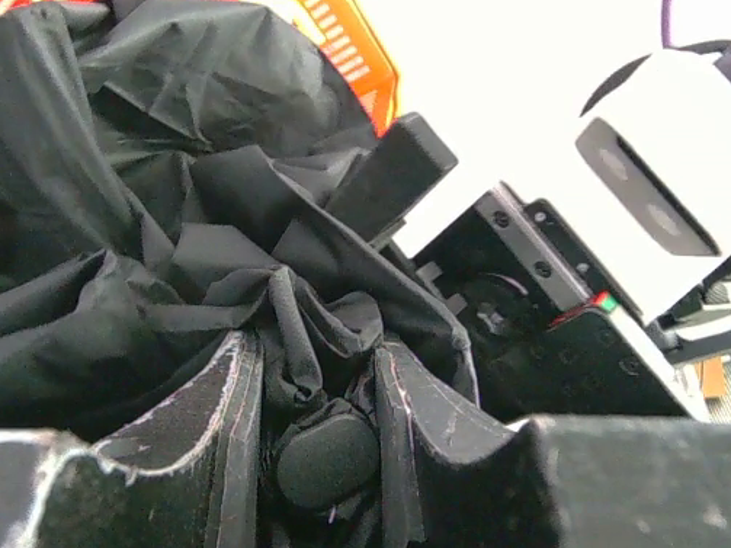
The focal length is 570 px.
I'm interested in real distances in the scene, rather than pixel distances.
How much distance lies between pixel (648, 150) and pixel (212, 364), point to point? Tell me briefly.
Roughly 4.1 inches.

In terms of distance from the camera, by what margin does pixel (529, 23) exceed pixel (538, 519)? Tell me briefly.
About 26.4 inches.

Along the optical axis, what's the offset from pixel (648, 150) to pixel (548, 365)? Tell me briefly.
Pixel (548, 365) sits 2.3 inches further back.

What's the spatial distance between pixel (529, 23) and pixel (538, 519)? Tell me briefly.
approx 30.3 inches

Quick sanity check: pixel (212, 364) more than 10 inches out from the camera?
No

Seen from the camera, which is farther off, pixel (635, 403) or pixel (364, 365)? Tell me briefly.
Pixel (635, 403).

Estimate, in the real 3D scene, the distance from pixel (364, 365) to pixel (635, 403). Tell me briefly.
3.6 inches

